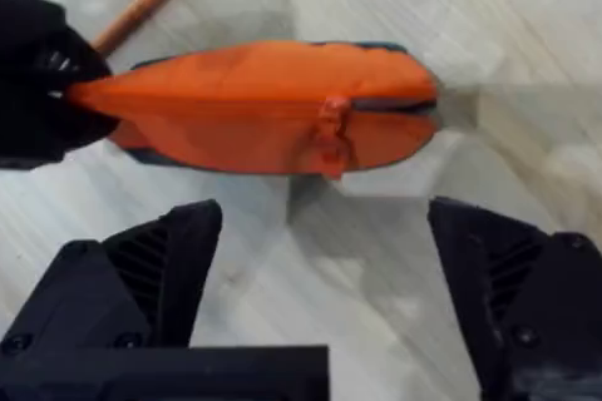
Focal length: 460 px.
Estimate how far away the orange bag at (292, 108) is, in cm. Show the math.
Real size ≈ 18.8 cm
Endpoints: (76, 103), (415, 112)
Size in pixels = sqrt((415 - 76)^2 + (112 - 103)^2) = 339 px
Distance from the camera = focal length * real size / size in pixels = 460 * 18.8 / 339 = 25.5 cm
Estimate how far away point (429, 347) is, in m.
0.333
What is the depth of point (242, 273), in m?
0.357
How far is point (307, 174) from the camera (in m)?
0.333
